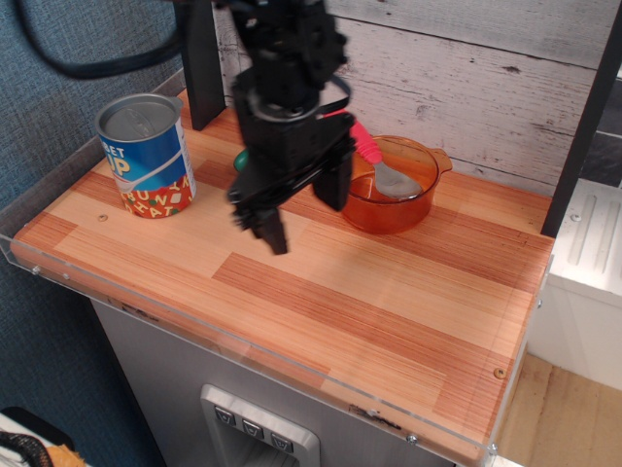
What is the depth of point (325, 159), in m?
0.39
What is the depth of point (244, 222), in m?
0.36
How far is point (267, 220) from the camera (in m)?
0.36
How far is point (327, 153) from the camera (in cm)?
39.1
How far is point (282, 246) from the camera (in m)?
0.39
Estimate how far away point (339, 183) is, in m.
0.40
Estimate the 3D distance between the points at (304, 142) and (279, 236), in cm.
6.7
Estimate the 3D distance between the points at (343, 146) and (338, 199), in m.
0.04
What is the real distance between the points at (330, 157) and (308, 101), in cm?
6.8
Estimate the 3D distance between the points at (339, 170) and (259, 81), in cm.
9.3
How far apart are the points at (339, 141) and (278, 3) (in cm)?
14.2
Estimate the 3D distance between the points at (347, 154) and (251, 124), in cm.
6.9
